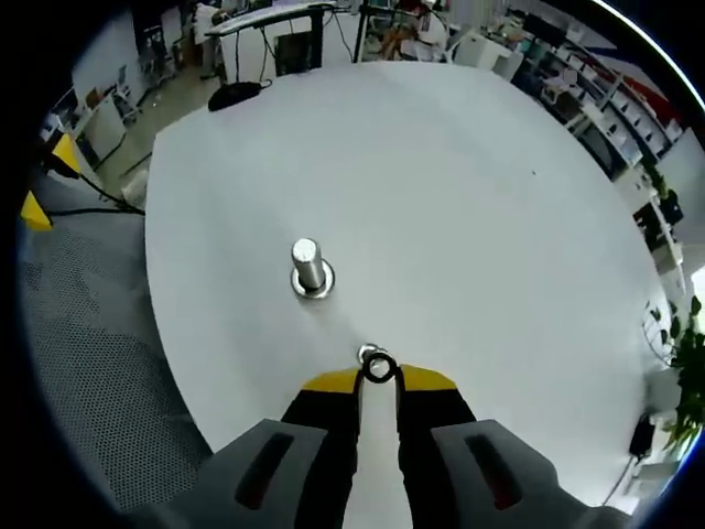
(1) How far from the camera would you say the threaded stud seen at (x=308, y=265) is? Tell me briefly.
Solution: The depth is 0.142 m.
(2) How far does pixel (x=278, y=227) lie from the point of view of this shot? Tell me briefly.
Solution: Approximately 0.216 m.
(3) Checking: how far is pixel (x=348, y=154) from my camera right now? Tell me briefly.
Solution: About 0.268 m from the camera.
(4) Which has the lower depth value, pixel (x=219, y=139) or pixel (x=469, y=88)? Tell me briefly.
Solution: Going with pixel (x=219, y=139).
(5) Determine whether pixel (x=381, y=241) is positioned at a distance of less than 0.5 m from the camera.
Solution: Yes.
